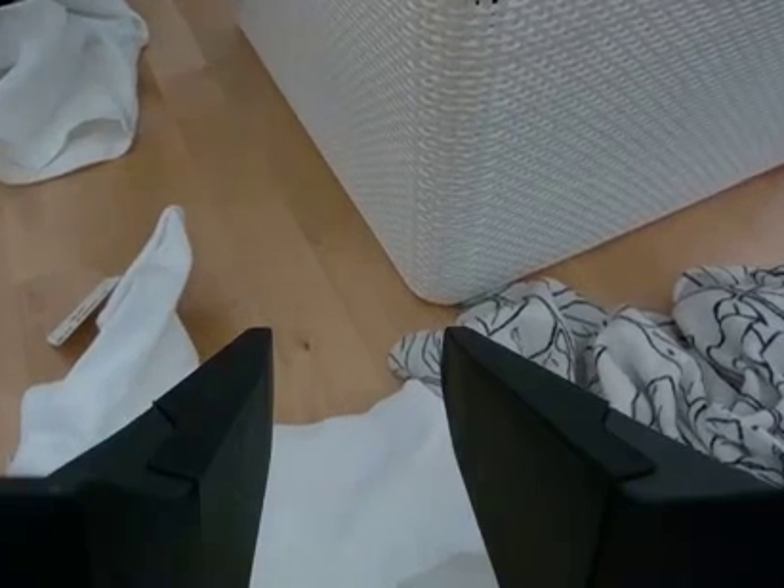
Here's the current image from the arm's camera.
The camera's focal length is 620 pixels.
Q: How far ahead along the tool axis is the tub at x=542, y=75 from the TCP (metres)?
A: In the pointing direction, the distance still to close between the jaws and the tub at x=542, y=75 is 0.116 m.
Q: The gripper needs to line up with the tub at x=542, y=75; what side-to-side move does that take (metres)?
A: For the fingers to line up with the tub at x=542, y=75, the hand should shift 0.068 m to the right.
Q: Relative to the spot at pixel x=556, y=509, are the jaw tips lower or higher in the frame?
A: In the frame, the jaw tips appear higher than the spot at pixel x=556, y=509.
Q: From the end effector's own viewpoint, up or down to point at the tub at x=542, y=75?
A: Aiming the end effector at the tub at x=542, y=75 requires, in the camera image, a move up.
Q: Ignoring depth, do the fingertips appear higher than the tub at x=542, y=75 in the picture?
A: No.
